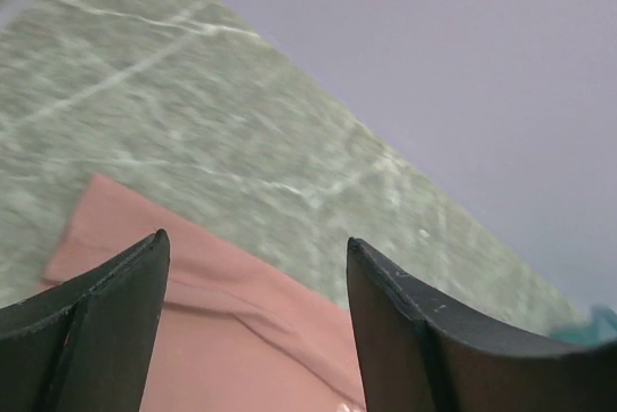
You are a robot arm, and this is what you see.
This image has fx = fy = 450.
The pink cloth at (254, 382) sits 27 cm from the gripper's fingertips.
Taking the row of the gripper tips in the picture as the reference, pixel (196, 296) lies below it.
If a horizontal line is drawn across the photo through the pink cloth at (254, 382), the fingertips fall above it.
